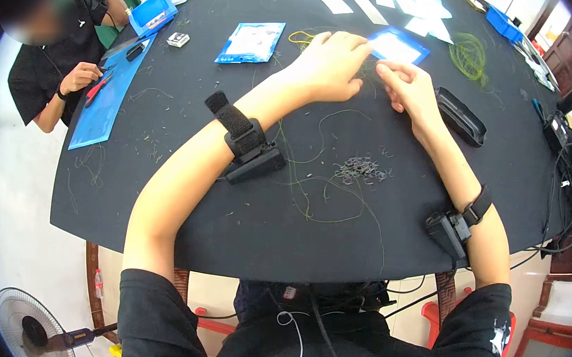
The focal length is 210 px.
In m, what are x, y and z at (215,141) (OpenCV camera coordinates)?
(-0.065, -0.034, 0.186)

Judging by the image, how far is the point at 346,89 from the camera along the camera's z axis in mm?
226

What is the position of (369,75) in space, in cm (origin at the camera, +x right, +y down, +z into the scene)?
(13.1, -16.5, 29.1)

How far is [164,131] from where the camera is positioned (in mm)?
303

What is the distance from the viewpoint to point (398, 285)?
85.1 cm

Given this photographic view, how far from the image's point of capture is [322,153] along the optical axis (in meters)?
0.264

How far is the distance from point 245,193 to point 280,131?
92mm

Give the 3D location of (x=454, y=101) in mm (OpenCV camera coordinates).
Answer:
(278, -133, 255)

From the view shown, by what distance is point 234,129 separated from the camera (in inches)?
7.40

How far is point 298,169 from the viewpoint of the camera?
0.260m

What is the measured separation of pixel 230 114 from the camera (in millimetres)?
191

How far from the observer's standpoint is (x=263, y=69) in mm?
309

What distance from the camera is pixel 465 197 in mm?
183
